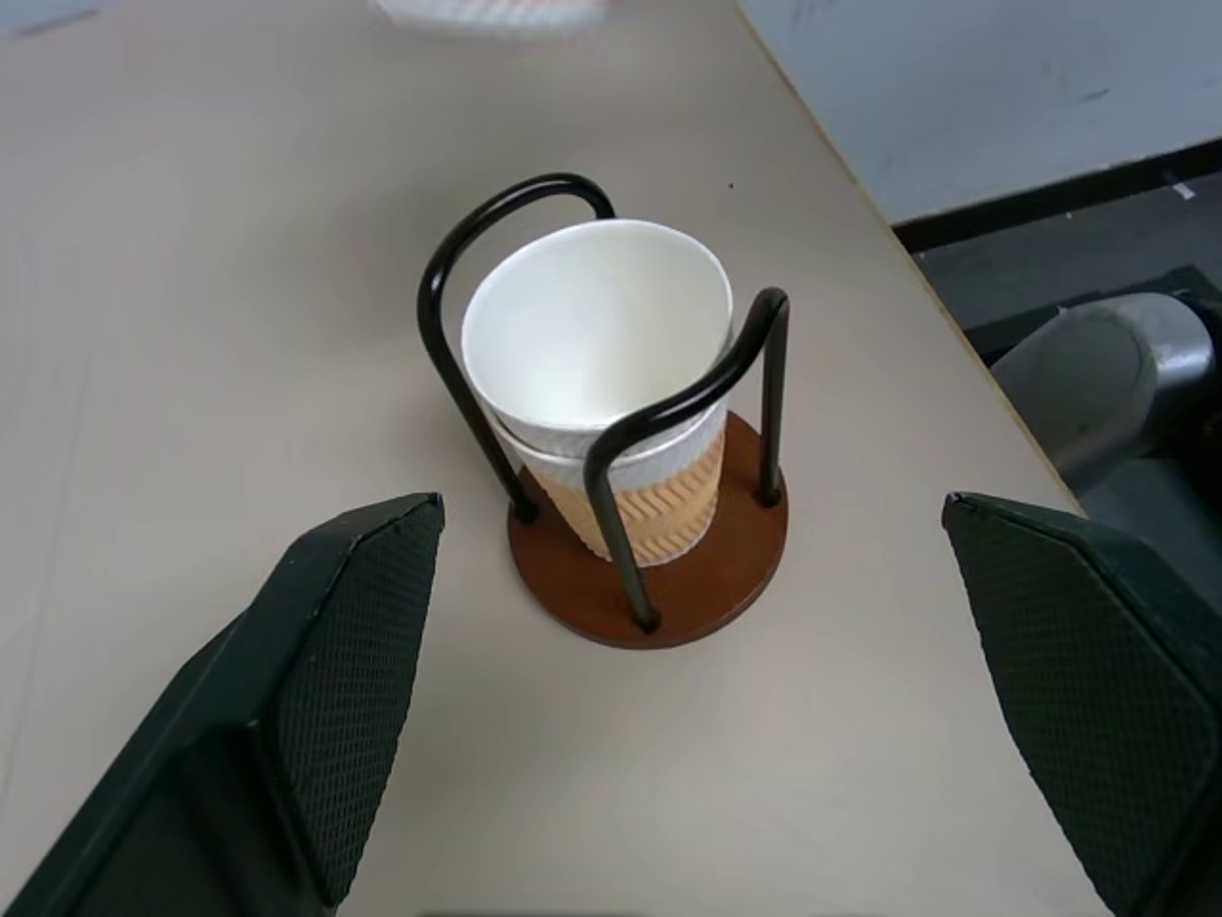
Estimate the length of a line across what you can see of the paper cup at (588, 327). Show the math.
True size ≈ 6.9 cm
Opposite edges: (483, 398), (706, 248)
Size in pixels = √((706 − 483)² + (398 − 248)²) = 269 px
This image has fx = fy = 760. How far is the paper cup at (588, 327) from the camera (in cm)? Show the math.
Distance = focal length × true size ÷ size in pixels = 760 × 6.9 ÷ 269 = 19.5 cm
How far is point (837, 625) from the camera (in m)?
0.257
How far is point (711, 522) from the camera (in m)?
0.271
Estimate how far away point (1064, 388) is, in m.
0.426
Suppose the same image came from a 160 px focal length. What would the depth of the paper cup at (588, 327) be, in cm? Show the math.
Distance = focal length × true size ÷ size in pixels = 160 × 6.9 ÷ 269 = 4.1 cm
